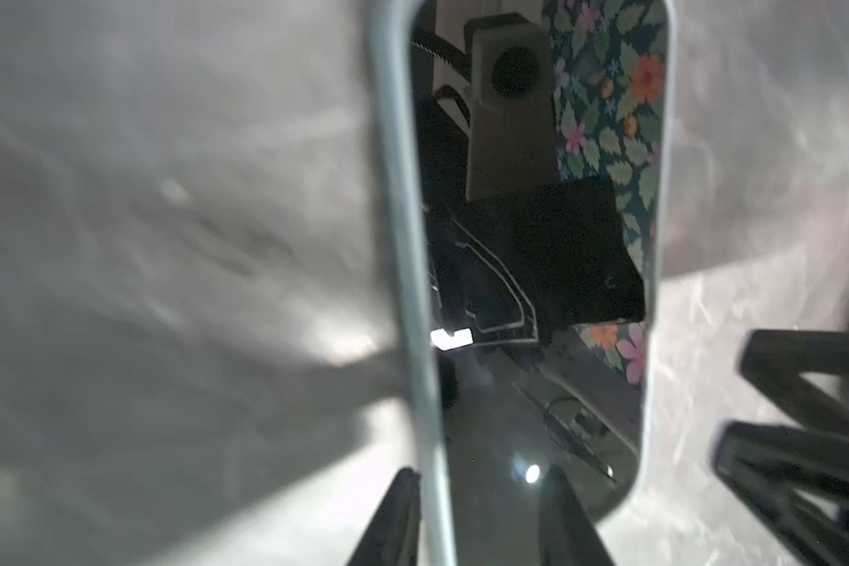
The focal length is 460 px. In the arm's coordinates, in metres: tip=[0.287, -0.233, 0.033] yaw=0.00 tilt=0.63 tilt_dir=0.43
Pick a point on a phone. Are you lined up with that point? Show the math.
Phone: pixel (567, 130)
Where the gripper would land, going straight down: (437, 448)
Gap right in the image ≈ 0.035 m
Gap up in the image ≈ 0.068 m
Image right, in the arm's axes = (cos(yaw), sin(yaw)) = (cos(0.00), sin(0.00)) = (1.000, 0.000)
Image up, in the arm's axes = (-sin(yaw), cos(yaw)) = (0.000, 1.000)
Move = gap right × image right + gap up × image up = 0.035 × (1.000, 0.000) + 0.068 × (0.000, 1.000) = (0.035, 0.068) m
Goal = tip + move = (0.287, -0.233) + (0.035, 0.068) = (0.322, -0.165) m
Length of the move = √(0.035² + 0.068²) = 0.076 m
Lined up (within 0.02 m)? 0.076 ≥ 0.02, so no
